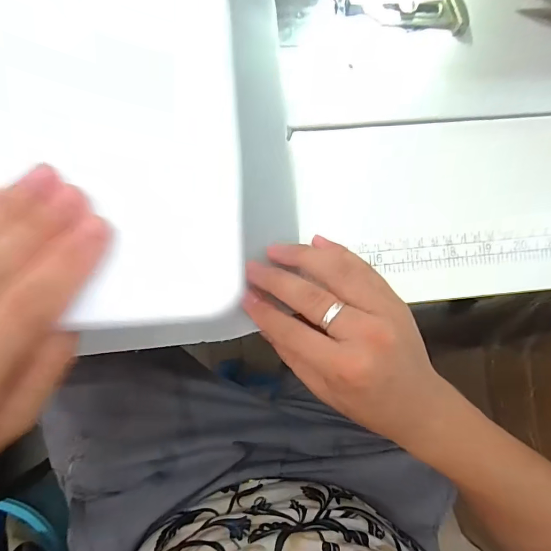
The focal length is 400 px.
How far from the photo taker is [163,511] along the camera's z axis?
333 millimetres

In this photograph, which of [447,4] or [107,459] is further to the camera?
[107,459]

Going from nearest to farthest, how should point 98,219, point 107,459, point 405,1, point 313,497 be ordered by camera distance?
1. point 98,219
2. point 405,1
3. point 313,497
4. point 107,459

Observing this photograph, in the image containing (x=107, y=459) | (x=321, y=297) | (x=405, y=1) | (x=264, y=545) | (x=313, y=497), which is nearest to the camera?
(x=321, y=297)

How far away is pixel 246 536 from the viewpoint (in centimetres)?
27.2

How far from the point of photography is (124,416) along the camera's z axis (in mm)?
370

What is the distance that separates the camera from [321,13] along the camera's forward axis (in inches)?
11.25

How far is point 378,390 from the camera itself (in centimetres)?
20.8

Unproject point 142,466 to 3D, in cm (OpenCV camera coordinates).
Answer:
(-12.7, 18.6, 36.7)

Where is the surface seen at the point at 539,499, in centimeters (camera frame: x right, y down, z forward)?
(18.3, 15.6, 24.6)

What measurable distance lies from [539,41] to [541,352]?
0.414 m

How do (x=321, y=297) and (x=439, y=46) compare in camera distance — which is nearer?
(x=321, y=297)

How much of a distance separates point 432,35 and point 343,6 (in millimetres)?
62

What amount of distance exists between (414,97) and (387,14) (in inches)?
2.12

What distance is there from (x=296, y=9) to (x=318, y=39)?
0.90 inches

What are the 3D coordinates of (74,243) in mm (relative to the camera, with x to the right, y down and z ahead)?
(-79, -11, 166)

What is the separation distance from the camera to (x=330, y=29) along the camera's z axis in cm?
28.5

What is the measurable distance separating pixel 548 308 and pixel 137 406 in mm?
576

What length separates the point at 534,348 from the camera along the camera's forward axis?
0.545 meters

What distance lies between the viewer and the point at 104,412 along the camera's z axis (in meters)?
0.366

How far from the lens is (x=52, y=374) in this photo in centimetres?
17.2

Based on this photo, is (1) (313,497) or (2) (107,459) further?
(2) (107,459)

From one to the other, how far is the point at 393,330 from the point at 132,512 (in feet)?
0.923
